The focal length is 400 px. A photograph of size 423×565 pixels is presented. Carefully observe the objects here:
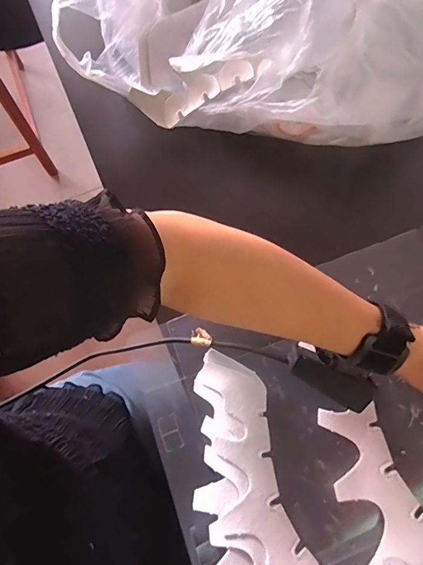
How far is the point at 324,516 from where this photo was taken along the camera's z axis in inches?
13.51

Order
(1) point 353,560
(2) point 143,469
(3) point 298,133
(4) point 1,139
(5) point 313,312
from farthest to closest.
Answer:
1. (4) point 1,139
2. (2) point 143,469
3. (3) point 298,133
4. (1) point 353,560
5. (5) point 313,312

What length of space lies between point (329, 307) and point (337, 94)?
0.611 ft

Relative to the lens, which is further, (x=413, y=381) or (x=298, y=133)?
(x=298, y=133)

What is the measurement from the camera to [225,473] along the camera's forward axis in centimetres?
34.4

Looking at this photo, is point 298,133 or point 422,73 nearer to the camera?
point 422,73

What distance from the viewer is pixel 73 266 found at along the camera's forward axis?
19.1cm

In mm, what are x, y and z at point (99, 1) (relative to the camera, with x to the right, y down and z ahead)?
(-127, -317, 426)

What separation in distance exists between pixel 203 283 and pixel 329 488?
0.728 ft

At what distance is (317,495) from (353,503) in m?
0.029

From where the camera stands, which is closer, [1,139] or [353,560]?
[353,560]

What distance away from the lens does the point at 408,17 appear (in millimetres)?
344

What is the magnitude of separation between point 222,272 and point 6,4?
94.1 cm

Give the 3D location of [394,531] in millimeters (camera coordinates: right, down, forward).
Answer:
(146, 198, 338)

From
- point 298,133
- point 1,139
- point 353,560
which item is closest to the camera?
point 353,560

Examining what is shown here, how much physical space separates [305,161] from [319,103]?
134 mm

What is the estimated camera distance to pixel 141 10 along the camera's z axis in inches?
17.10

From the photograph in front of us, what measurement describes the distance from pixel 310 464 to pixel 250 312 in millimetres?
168

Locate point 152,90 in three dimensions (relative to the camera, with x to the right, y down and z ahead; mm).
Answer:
(-65, -211, 422)

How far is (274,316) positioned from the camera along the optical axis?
0.919ft

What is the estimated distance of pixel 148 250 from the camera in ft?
0.709

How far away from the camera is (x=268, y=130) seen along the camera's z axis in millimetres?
409

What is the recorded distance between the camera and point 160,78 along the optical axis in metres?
0.420
